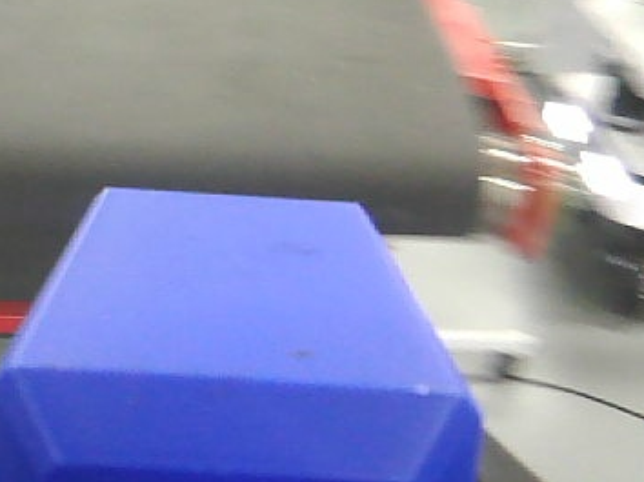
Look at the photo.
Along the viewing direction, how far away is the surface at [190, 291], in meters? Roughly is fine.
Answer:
Roughly 0.10 meters from the viewpoint.
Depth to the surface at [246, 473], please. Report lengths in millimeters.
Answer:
78 millimeters or so.
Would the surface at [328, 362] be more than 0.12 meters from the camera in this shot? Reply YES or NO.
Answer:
NO.
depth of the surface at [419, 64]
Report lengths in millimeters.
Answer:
That's 882 millimeters.
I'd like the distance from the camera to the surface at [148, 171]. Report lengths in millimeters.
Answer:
Somewhere near 712 millimeters.
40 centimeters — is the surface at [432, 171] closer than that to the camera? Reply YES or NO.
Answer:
NO.
